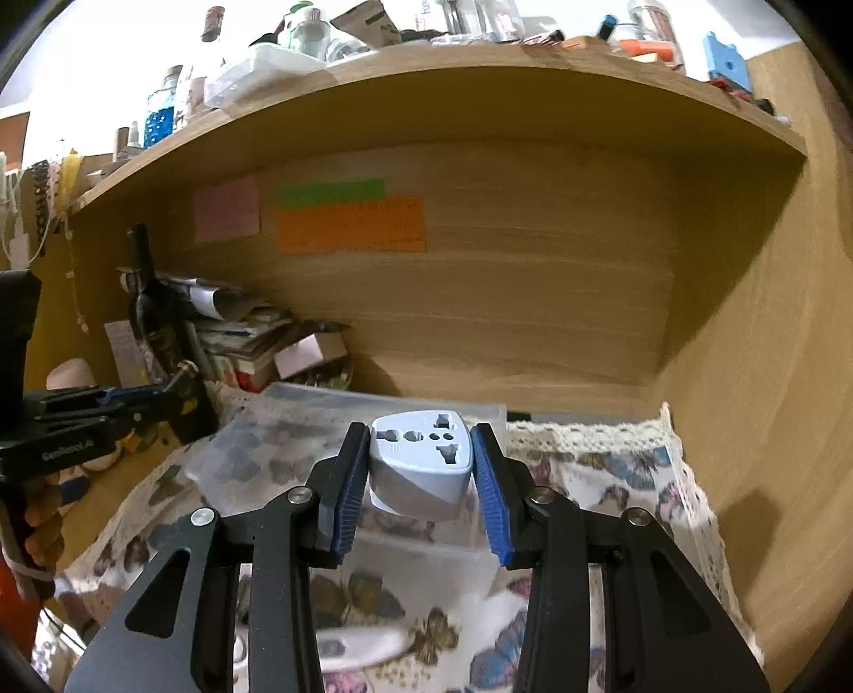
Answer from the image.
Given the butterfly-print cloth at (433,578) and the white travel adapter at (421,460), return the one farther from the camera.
The butterfly-print cloth, by depth.

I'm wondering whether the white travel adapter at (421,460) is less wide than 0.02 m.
no

